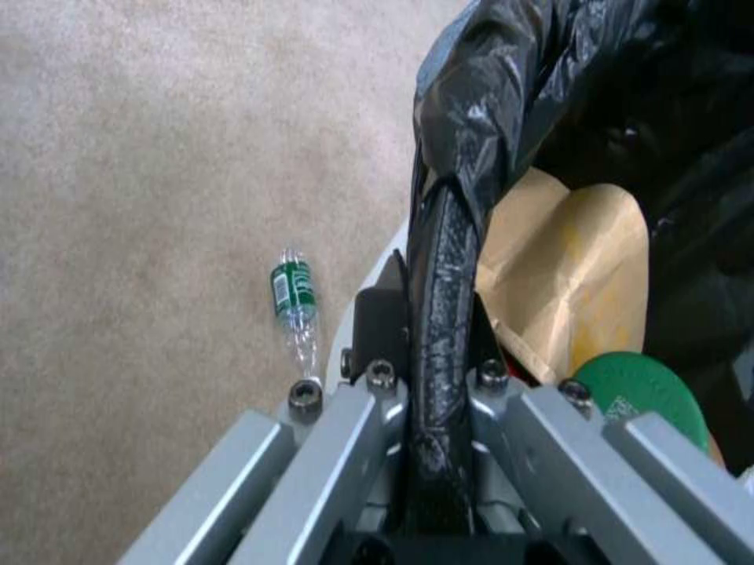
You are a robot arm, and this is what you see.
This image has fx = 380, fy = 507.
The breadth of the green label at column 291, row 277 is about 6 cm.
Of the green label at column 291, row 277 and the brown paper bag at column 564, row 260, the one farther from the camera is the green label.
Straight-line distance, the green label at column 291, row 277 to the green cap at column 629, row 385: 48 cm.
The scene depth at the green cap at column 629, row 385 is 12 cm.
